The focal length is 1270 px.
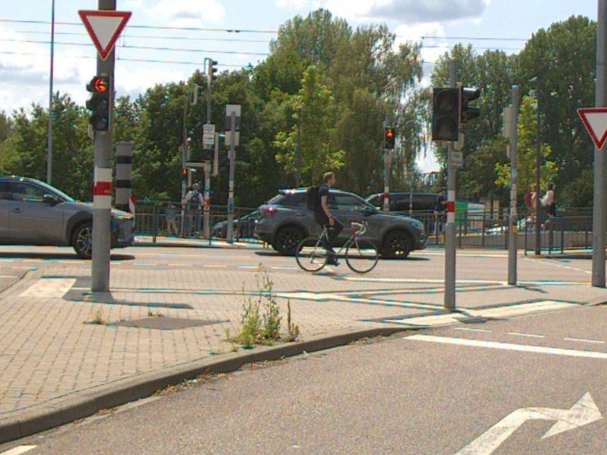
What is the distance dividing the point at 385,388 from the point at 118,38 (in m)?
10.6

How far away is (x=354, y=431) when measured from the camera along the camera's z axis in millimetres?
8642

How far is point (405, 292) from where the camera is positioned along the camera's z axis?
21.6 m

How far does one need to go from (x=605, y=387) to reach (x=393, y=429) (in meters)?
2.95

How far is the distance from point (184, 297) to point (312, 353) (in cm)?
646

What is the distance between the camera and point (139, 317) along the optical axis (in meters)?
14.9

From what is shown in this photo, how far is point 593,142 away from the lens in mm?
23096

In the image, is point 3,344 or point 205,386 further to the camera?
point 3,344

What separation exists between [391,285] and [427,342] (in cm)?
860

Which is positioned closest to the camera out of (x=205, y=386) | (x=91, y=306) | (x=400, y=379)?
(x=205, y=386)

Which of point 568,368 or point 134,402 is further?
point 568,368

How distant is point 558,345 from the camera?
14.4m

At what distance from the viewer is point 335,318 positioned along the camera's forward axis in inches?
658

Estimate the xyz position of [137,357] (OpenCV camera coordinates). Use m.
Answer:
(-1.45, 1.09, 11.27)

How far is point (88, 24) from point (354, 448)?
13.0m

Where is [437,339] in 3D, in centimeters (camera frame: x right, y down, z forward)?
(153, 122, 1448)

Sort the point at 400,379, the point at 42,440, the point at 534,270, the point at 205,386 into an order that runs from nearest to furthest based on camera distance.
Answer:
the point at 42,440 → the point at 205,386 → the point at 400,379 → the point at 534,270

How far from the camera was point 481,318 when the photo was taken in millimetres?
17474

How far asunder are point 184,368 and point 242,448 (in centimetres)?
295

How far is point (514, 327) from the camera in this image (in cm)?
1620

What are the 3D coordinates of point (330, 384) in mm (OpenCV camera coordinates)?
(233, 1268, 10833)

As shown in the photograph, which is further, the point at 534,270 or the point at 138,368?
the point at 534,270

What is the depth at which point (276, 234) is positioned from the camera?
99.2 ft
